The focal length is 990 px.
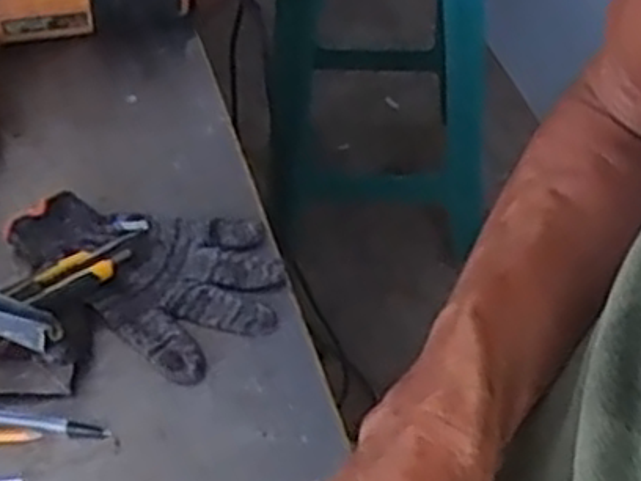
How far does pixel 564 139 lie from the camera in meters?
0.424

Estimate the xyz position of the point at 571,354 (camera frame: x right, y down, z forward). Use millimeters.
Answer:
(95, 43, 369)

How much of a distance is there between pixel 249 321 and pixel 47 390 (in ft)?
0.445

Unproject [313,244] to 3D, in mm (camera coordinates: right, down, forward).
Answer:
(-10, 6, 1605)

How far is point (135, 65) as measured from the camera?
2.851 feet

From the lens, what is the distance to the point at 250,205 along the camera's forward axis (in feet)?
2.437

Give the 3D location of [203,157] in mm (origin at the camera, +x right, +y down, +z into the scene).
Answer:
(-93, -66, 789)

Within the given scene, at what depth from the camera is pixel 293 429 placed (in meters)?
0.618

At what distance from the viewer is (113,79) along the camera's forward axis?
2.790 feet

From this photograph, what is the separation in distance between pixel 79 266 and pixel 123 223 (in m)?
0.060

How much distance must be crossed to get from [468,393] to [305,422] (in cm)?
31.0

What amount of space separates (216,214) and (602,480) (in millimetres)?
482

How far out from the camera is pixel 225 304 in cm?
68.3

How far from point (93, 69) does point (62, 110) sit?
0.060m

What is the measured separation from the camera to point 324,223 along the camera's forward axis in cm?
161.8

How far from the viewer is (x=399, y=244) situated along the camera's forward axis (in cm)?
166.5

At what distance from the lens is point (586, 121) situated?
423 mm

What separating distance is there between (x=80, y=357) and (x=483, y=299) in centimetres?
36.5
